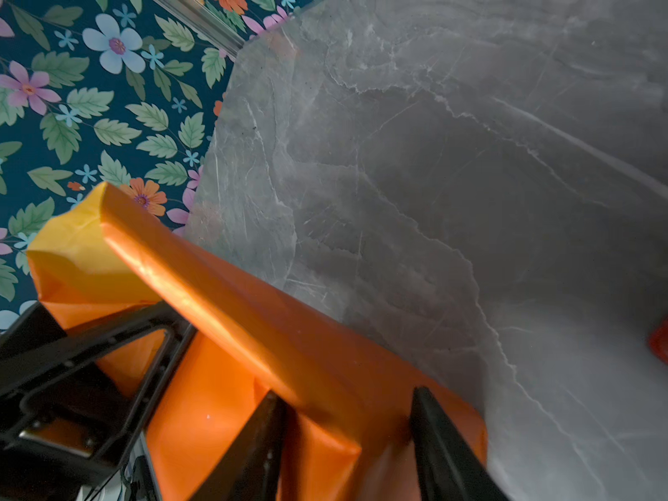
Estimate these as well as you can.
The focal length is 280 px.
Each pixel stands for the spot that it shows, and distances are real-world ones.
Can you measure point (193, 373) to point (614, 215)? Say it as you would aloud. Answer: two hundred twenty-five millimetres
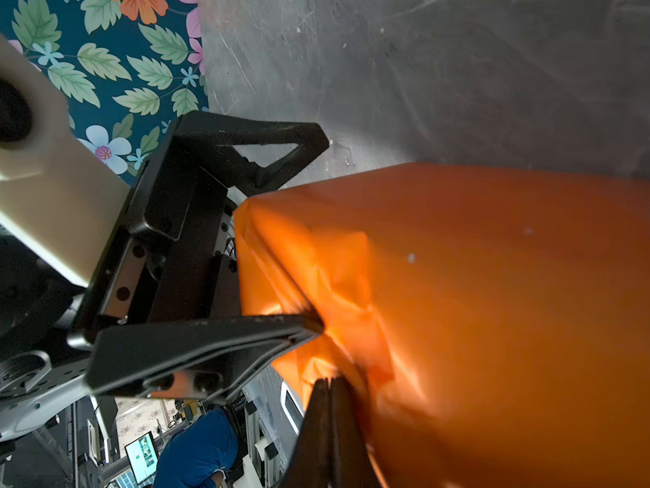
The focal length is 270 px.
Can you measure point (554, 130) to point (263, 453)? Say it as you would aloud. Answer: nine hundred four millimetres
